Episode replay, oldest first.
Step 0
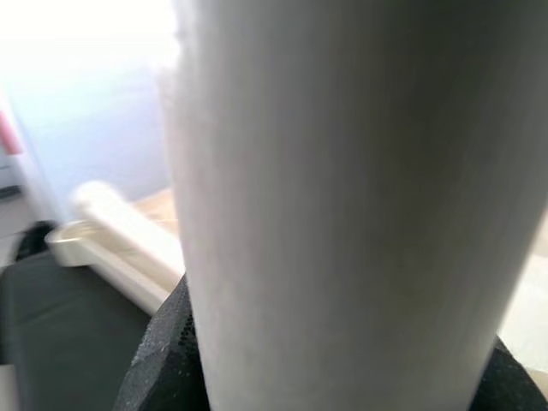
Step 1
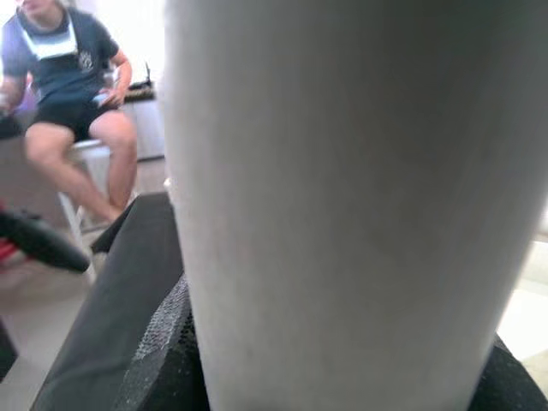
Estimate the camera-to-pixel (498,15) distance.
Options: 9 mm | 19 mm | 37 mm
37 mm
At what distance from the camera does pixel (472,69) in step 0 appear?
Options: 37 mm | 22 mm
37 mm
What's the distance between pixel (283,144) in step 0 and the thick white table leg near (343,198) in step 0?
10 mm
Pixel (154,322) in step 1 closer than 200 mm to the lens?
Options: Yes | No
Yes
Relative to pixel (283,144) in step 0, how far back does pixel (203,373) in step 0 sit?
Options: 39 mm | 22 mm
22 mm
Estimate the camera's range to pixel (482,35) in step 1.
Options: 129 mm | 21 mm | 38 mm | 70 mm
38 mm
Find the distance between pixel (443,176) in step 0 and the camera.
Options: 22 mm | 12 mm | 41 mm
41 mm
